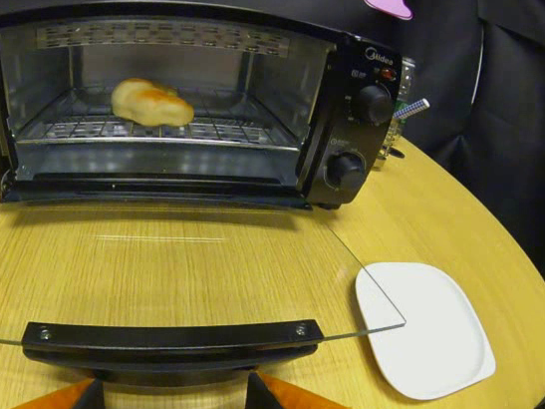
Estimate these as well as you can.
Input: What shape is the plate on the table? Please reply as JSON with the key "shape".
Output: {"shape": "rounded square"}
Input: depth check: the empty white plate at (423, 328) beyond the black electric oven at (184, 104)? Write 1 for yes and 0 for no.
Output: 0
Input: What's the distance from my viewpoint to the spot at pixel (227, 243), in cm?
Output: That's 23.5cm.
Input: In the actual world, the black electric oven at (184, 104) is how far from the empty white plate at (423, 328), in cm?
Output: Best guess: 26.5cm.
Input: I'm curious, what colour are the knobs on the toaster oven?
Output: The knobs are black.
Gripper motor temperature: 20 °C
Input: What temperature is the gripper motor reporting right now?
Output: The gripper motor is reporting 20 °C.
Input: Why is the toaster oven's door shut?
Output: It isn't; the door is open.
